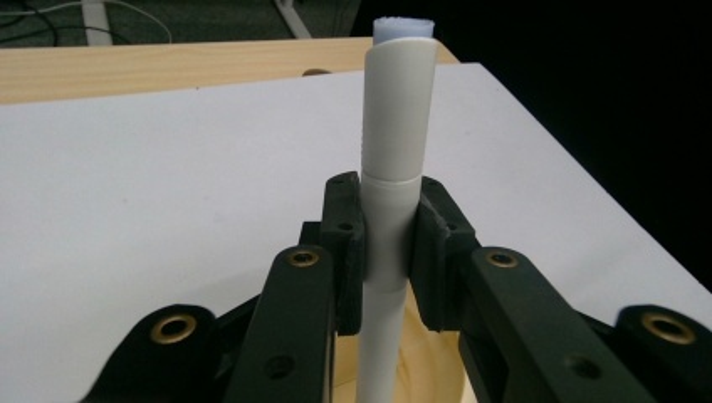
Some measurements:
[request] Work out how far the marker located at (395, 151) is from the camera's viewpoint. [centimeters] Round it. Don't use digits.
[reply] nine centimetres
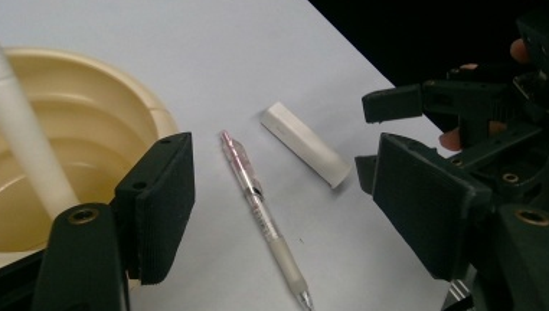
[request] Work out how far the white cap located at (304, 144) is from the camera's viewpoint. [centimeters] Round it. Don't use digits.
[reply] twenty-seven centimetres
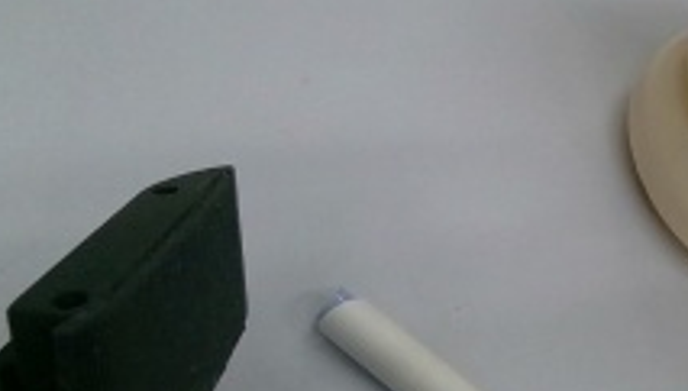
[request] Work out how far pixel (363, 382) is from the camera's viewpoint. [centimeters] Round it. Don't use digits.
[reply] seventeen centimetres
